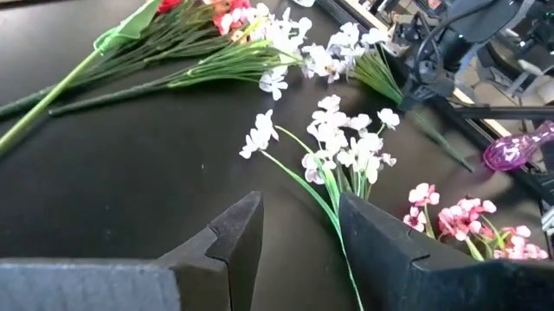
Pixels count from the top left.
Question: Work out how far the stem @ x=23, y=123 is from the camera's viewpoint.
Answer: roughly 207 mm

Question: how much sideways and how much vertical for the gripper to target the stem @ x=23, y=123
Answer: left 200 mm, up 9 mm

